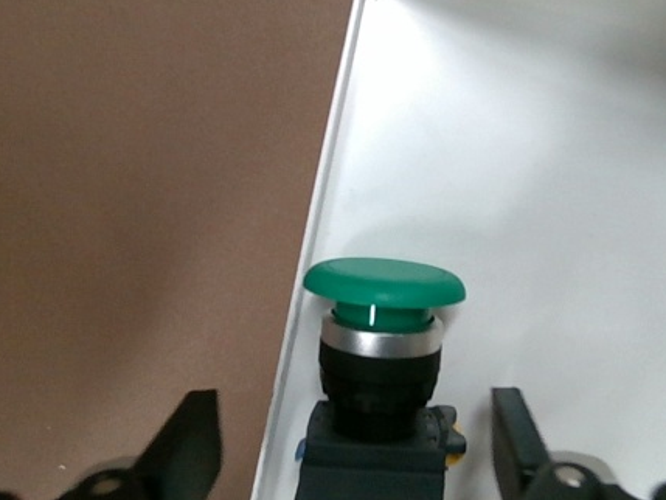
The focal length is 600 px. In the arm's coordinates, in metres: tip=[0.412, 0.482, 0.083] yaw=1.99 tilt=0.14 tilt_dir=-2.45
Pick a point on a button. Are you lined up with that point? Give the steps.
Button: pixel (378, 415)
Where the gripper would land: (353, 410)
Error right in the image ≈ 0.008 m
Error up in the image ≈ 0.005 m
Image right, in the arm's axes = (cos(yaw), sin(yaw)) = (cos(1.99), sin(1.99)) = (-0.407, 0.913)
Image up, in the arm's axes = (-sin(yaw), cos(yaw)) = (-0.913, -0.407)
Move = error right × image right + error up × image up = 0.008 × (-0.407, 0.913) + 0.005 × (-0.913, -0.407) = (-0.008, 0.005) m
New position = tip + move = (0.412, 0.482) + (-0.008, 0.005) = (0.404, 0.487) m
Distance to move = √((-0.008)² + 0.005²) = 0.009 m
Lined up (within 0.02 m)? 0.009 < 0.02, so yes
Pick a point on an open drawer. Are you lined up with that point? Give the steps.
Open drawer: pixel (640, 176)
Where the gripper would land: (353, 410)
Error right in the image ≈ 0.090 m
Error up in the image ≈ 0.065 m
Image right, in the arm's axes = (cos(yaw), sin(yaw)) = (cos(1.99), sin(1.99)) = (-0.407, 0.913)
Image up, in the arm's axes = (-sin(yaw), cos(yaw)) = (-0.913, -0.407)
Move = error right × image right + error up × image up = 0.090 × (-0.407, 0.913) + 0.065 × (-0.913, -0.407) = (-0.096, 0.056) m
New position = tip + move = (0.412, 0.482) + (-0.096, 0.056) = (0.316, 0.538) m
Distance to move = √((-0.096)² + 0.056²) = 0.111 m
Lined up (within 0.02 m)? 0.111 ≥ 0.02, so no
